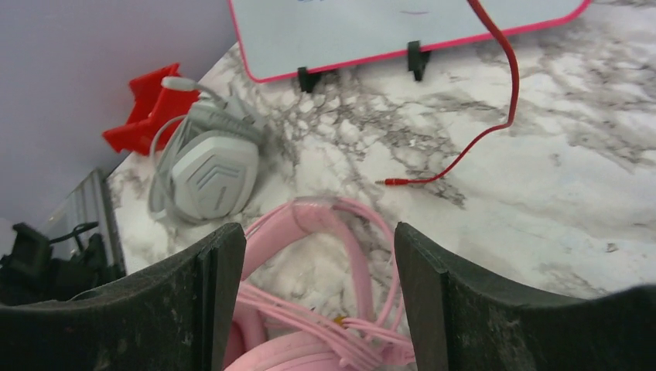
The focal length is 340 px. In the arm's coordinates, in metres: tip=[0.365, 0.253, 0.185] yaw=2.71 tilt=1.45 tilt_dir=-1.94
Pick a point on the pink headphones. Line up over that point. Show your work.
Pink headphones: pixel (351, 344)
Where the gripper would land: (414, 308)
Gap right in the picture ≈ -0.031 m
Gap up in the picture ≈ -0.033 m
Picture right, in the arm's axes = (cos(yaw), sin(yaw)) = (cos(2.71), sin(2.71)) = (-0.908, 0.418)
Picture up, in the arm's axes = (-sin(yaw), cos(yaw)) = (-0.418, -0.908)
Move = gap right * picture right + gap up * picture up = -0.031 * (-0.908, 0.418) + (-0.033) * (-0.418, -0.908) = (0.042, 0.017) m
New position = tip + move = (0.365, 0.253) + (0.042, 0.017) = (0.407, 0.270) m
Distance to move = sqrt(0.042^2 + 0.017^2) = 0.045 m
Lined up already (within 0.02 m)? 0.045 >= 0.02, so no
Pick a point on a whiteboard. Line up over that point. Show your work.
Whiteboard: pixel (319, 35)
Where the gripper would land: (414, 308)
Gap right in the picture ≈ -0.058 m
Gap up in the picture ≈ 0.324 m
Picture right, in the arm's axes = (cos(yaw), sin(yaw)) = (cos(2.71), sin(2.71)) = (-0.908, 0.418)
Picture up, in the arm's axes = (-sin(yaw), cos(yaw)) = (-0.418, -0.908)
Move = gap right * picture right + gap up * picture up = -0.058 * (-0.908, 0.418) + 0.324 * (-0.418, -0.908) = (-0.083, -0.318) m
New position = tip + move = (0.365, 0.253) + (-0.083, -0.318) = (0.282, -0.065) m
Distance to move = sqrt((-0.083)^2 + (-0.318)^2) = 0.329 m
Lined up already (within 0.02 m)? 0.329 >= 0.02, so no
